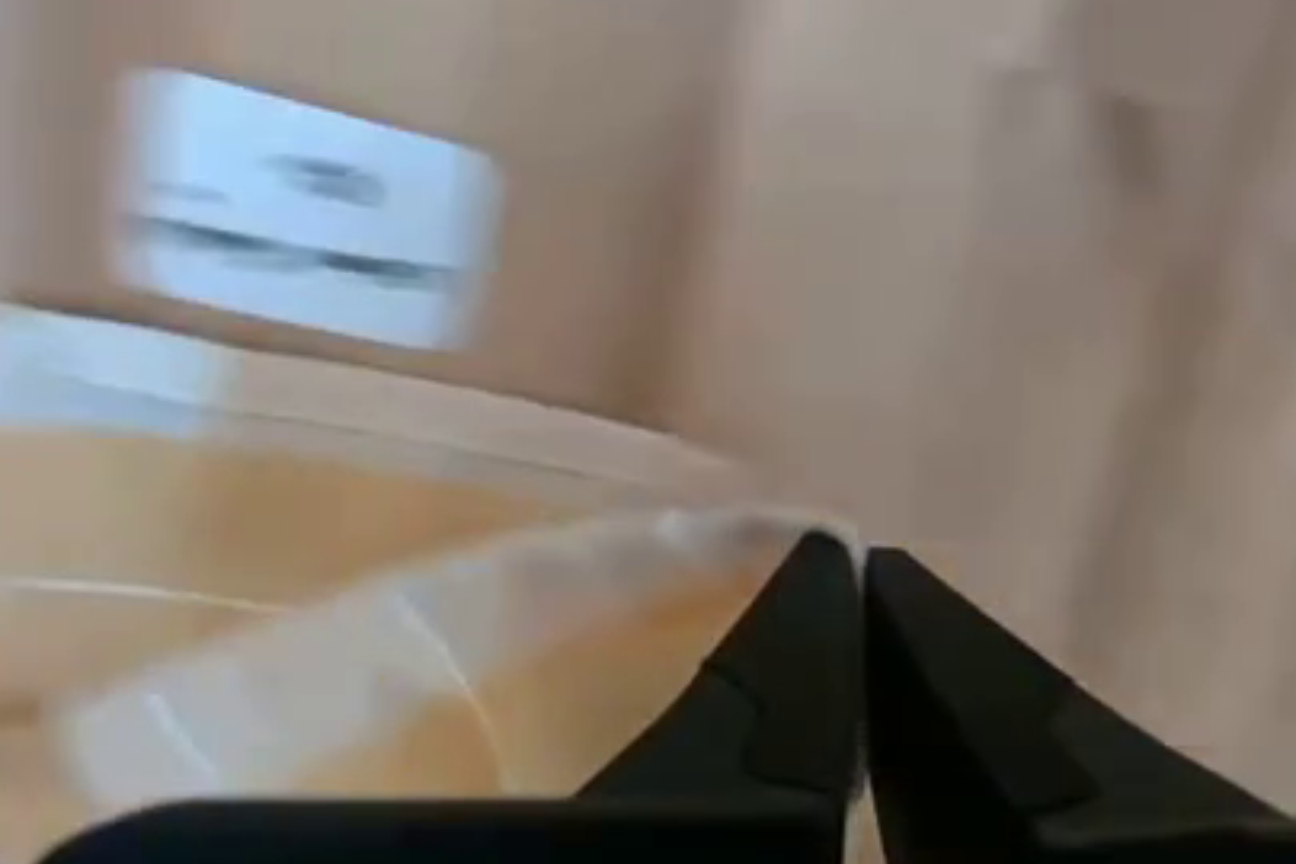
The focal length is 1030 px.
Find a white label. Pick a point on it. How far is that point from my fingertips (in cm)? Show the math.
Where the fingertips would meet: pixel (861, 579), depth ≈ 10.9 cm
White label: pixel (312, 212), depth ≈ 15.9 cm
Forward = object depth - fingertip depth = 15.9 - 10.9 = 5.0 cm
Right of the fingertips ≈ -8.0 cm
Down from the fingertips ≈ -4.8 cm
Straight-line distance = √(forward² + right² + down²) = √(5.0² + (-8.0)² + (-4.8)²) = 10.6 cm
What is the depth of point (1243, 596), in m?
0.213
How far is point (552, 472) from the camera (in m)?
0.179
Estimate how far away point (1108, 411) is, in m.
0.194
